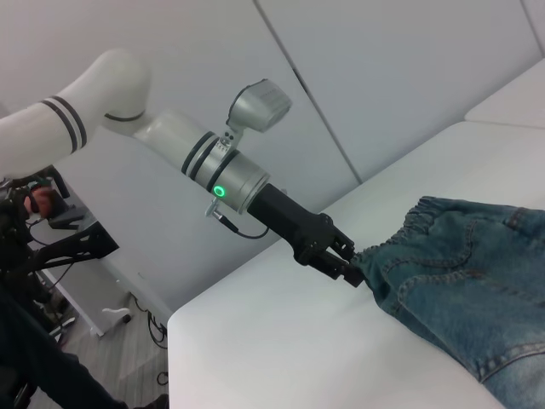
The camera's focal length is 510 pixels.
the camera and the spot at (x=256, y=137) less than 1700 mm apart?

yes

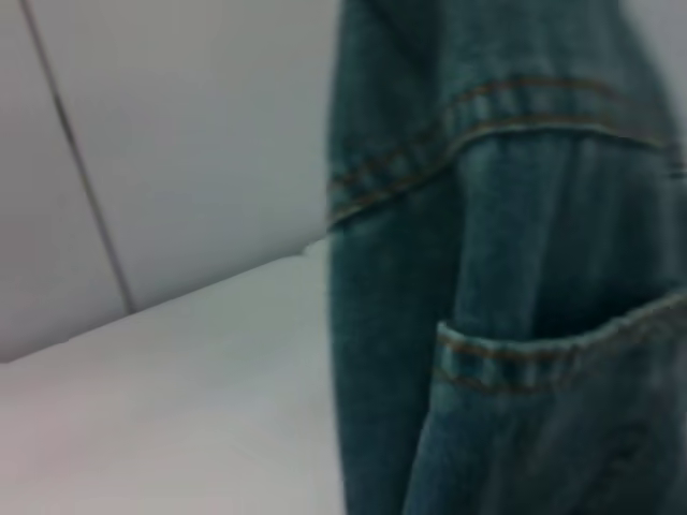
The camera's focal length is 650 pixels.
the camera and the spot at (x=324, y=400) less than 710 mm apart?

yes

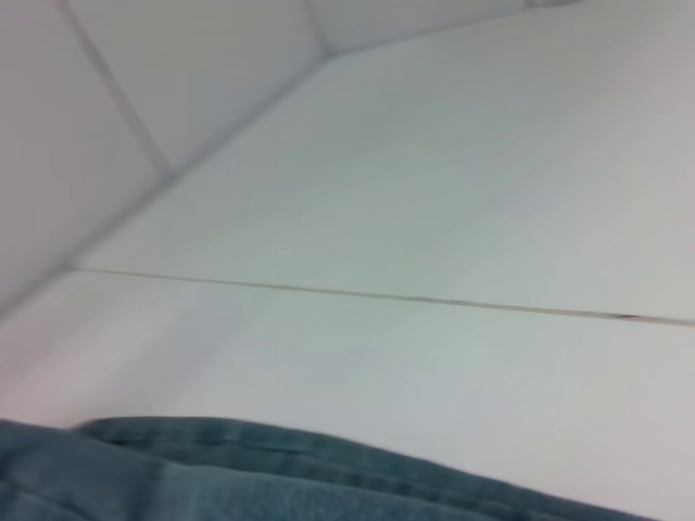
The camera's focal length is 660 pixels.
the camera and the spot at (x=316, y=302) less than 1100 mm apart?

yes

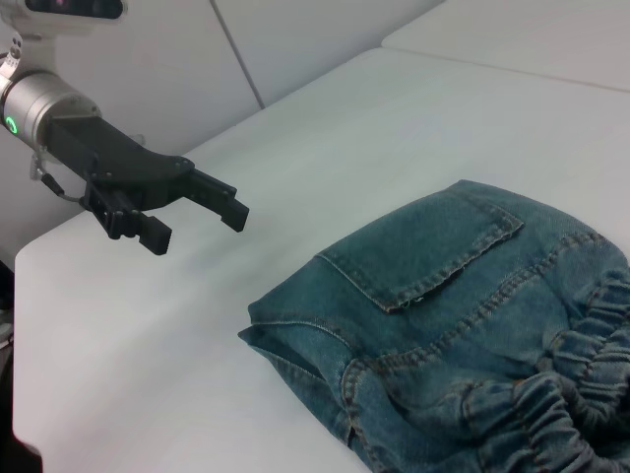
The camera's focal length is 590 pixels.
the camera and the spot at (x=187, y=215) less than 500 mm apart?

no

